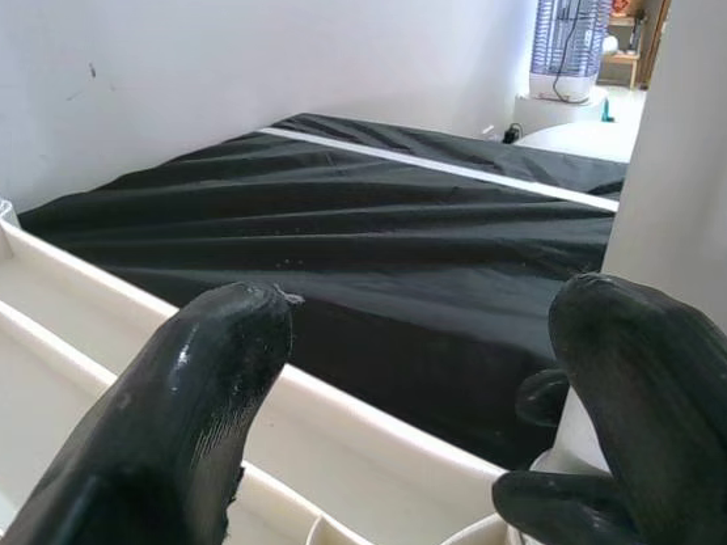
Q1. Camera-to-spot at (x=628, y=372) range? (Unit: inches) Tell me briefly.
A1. I'd estimate 2.9 in.

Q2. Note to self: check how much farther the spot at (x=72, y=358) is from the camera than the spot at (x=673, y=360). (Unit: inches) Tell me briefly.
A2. The gap is 8.5 in.

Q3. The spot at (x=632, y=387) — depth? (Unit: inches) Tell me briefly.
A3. Close to 2.9 in.

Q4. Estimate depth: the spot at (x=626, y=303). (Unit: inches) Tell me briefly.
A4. Maybe 3.1 in.

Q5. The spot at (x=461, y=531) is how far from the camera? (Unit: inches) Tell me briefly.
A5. About 7.6 in.

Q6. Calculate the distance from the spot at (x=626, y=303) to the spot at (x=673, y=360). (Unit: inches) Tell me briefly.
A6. It's about 0.5 in.

